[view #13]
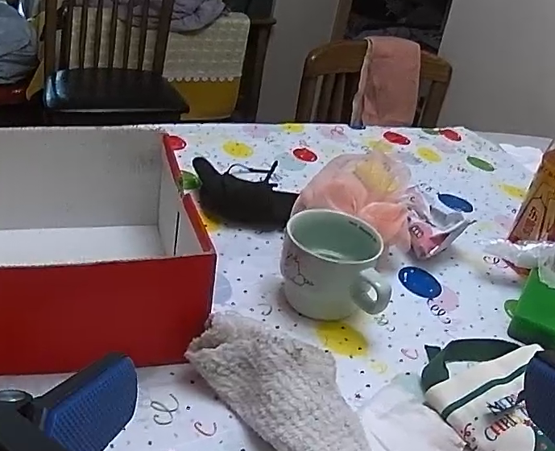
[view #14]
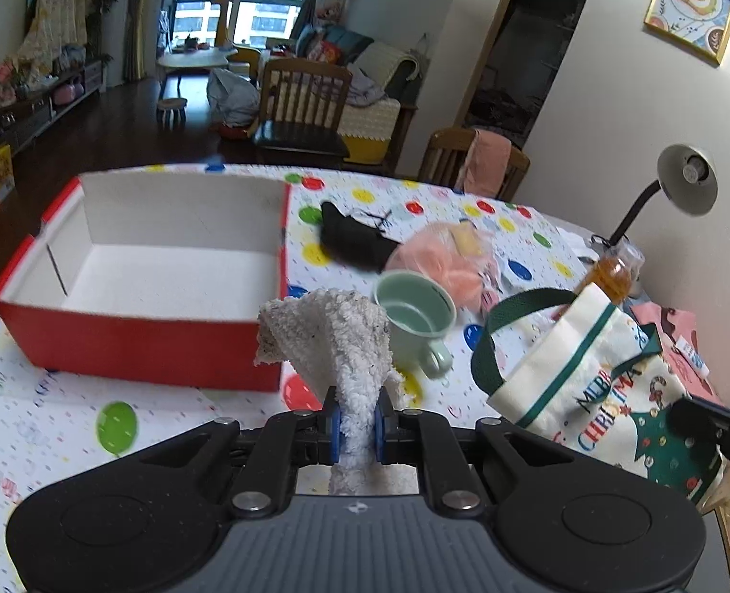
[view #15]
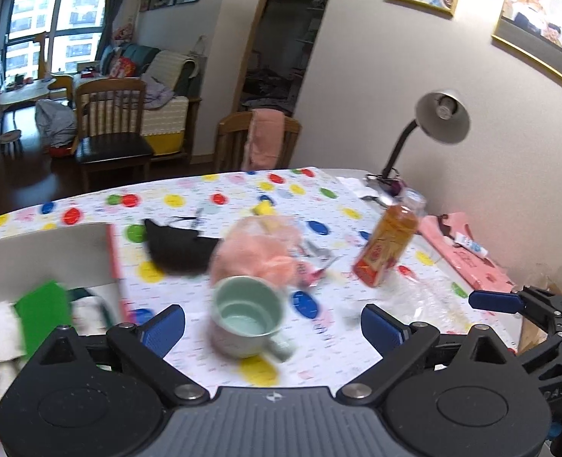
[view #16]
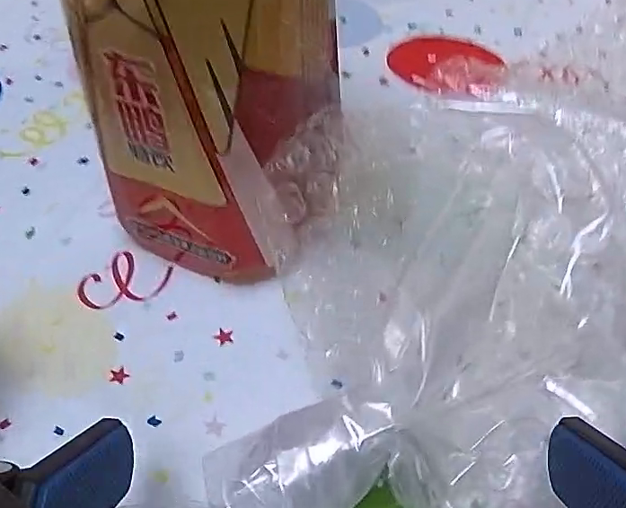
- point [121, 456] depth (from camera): 127 mm
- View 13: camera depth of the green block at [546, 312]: 543 mm
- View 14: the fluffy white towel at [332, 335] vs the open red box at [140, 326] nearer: the fluffy white towel
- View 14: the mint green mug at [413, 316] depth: 392 mm
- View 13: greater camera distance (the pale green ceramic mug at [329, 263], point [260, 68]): point [260, 68]
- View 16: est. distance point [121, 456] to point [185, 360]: 60 mm
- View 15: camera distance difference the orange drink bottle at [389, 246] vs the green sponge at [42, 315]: 245 mm
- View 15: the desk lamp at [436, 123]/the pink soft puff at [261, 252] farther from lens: the desk lamp
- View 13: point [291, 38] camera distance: 2383 mm
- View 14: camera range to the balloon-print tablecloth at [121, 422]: 249 mm
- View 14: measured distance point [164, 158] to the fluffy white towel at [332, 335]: 2397 mm
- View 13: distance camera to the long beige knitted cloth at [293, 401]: 386 mm
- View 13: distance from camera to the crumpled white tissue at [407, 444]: 410 mm
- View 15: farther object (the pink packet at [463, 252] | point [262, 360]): the pink packet at [463, 252]
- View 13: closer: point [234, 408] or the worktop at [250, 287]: point [234, 408]
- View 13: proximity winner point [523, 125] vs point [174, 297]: point [174, 297]
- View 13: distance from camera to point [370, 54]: 1386 mm
